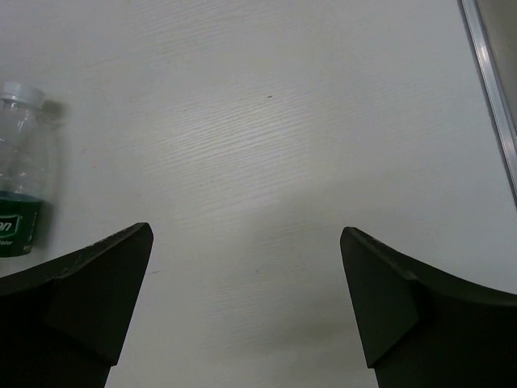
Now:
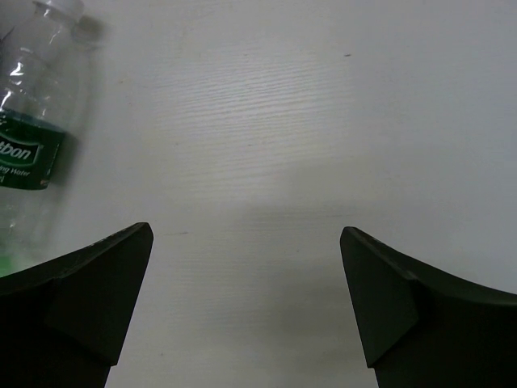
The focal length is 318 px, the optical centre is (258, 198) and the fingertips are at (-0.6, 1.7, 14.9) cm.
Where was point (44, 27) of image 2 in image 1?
[13, 118]
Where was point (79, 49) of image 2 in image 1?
[45, 129]
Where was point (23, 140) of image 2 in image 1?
[4, 214]
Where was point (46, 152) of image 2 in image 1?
[25, 221]
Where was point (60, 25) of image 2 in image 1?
[25, 113]
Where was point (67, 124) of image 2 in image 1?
[42, 194]
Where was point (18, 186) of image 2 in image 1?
[4, 255]
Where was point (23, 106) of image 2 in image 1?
[2, 185]
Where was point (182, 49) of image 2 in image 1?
[133, 114]
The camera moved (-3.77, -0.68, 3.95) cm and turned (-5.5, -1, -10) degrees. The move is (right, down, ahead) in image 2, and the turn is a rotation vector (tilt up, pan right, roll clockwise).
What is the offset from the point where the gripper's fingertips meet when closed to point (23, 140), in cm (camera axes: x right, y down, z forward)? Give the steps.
Same point in image 1: (4, 214)
Lens distortion: small
Corrected for the turn = (4, 214) rotated by (5.5, 1, 10) degrees = (15, 140)
Shift in x = 15 - 23 = -8 px, too small to triangulate
Depth: about 24.6 cm
Right of the camera: about -18.5 cm
Down from the camera: about -4.6 cm
From the fingertips = (right, down, depth) - fingertips = (-18.5, -4.6, 24.6) - (-0.6, 1.7, 14.9) = (-17.9, -6.3, 9.7) cm
Between the fingers? no
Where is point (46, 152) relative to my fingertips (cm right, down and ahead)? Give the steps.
Same point in image 1: (25, 221)
Lens distortion: small, but the point shifts too little to triangulate reliably
Depth: about 26.4 cm
Right of the camera: about -17.9 cm
Down from the camera: about -3.9 cm
From the fingertips = (right, down, depth) - fingertips = (-17.9, -3.9, 26.4) - (-0.6, 1.7, 14.9) = (-17.3, -5.6, 11.5) cm
Between the fingers? no
